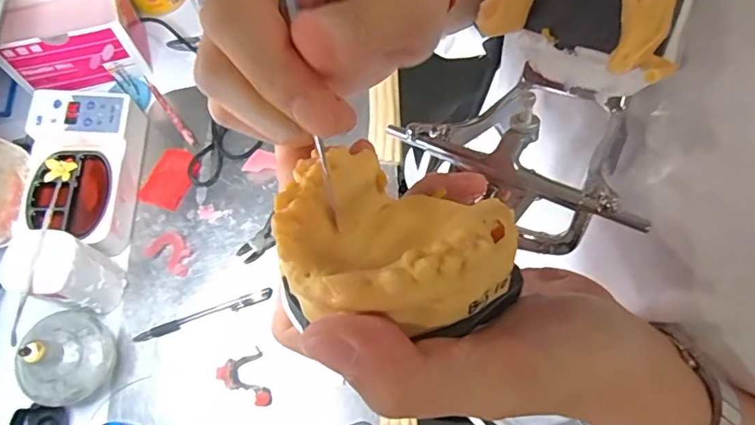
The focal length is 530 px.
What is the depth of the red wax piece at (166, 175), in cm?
66.0
